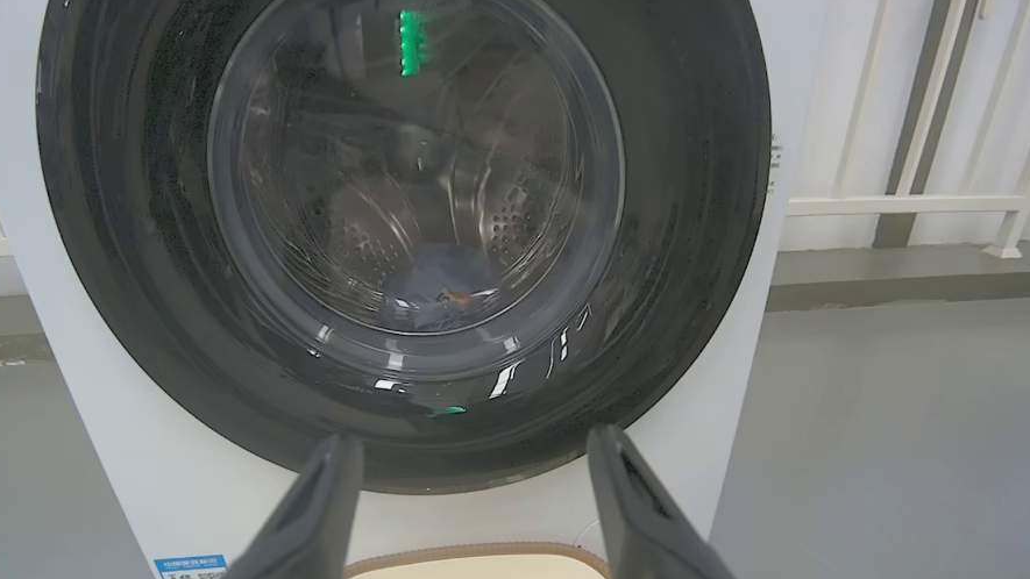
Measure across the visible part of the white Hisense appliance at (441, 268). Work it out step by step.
True size ~ 55.8 cm
Edges: (20, 268), (772, 268)
Size in the image = 772 - 20 = 752 px
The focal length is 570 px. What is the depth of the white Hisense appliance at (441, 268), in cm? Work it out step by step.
Depth = focal length * true size / size in the image = 570 * 55.8 / 752 = 42.3 cm
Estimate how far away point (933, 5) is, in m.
1.174
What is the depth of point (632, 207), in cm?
40.2
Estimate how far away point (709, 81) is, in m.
0.350
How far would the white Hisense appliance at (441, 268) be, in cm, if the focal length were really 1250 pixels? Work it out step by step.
Depth = focal length * true size / size in the image = 1250 * 55.8 / 752 = 92.8 cm
